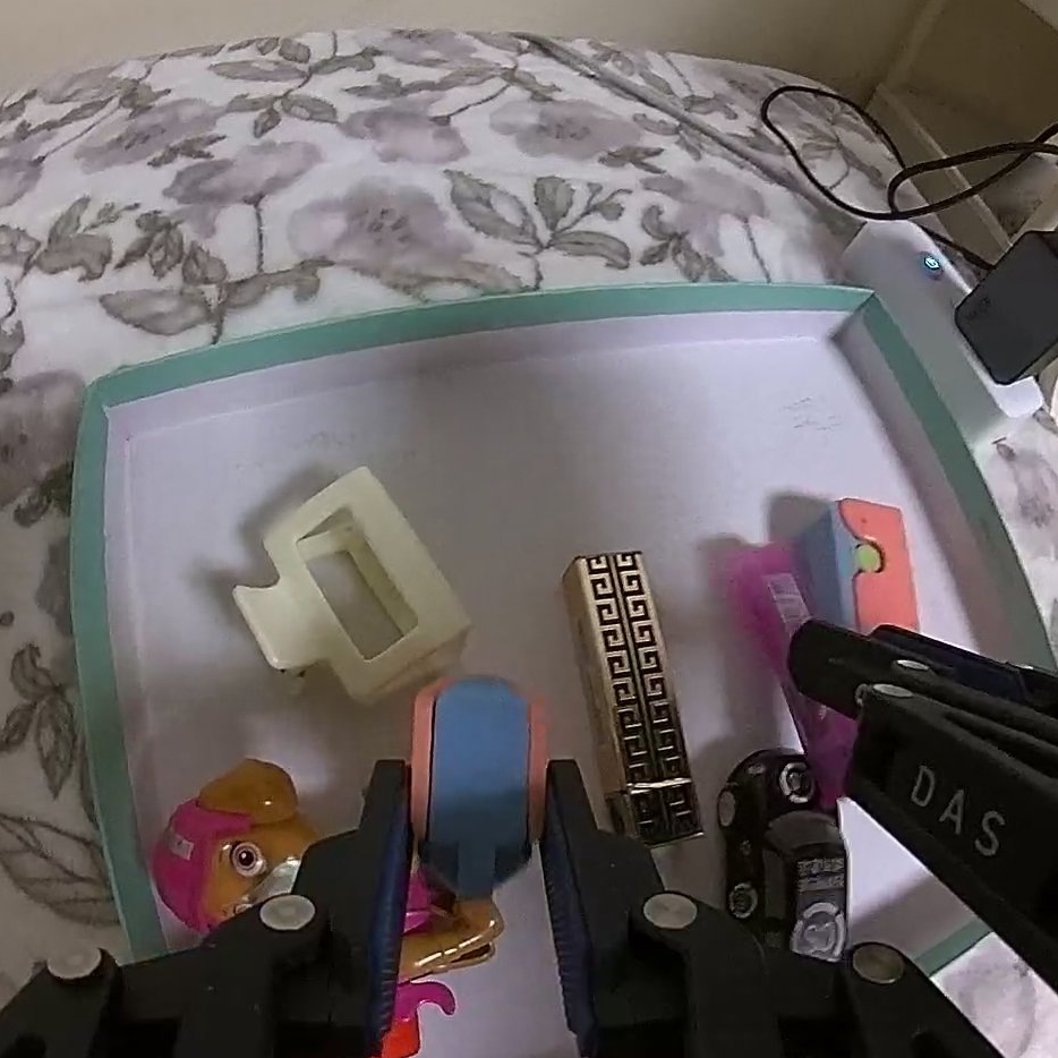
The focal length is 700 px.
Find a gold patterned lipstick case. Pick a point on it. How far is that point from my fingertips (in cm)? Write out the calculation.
Where the fingertips would meet: at (468, 786), depth ≈ 13.1 cm
Gold patterned lipstick case: at (629, 699), depth ≈ 17.4 cm
Ahead = object depth - fingertip depth = 17.4 - 13.1 = 4.3 cm
Right of the fingertips ≈ 4.1 cm
Down from the fingertips ≈ -1.1 cm
Straight-line distance = √(ahead² + right² + down²) = √(4.3² + 4.1² + (-1.1)²) = 6.0 cm
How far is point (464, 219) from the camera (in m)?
0.251
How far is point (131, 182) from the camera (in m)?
0.248
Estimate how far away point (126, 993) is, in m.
0.067
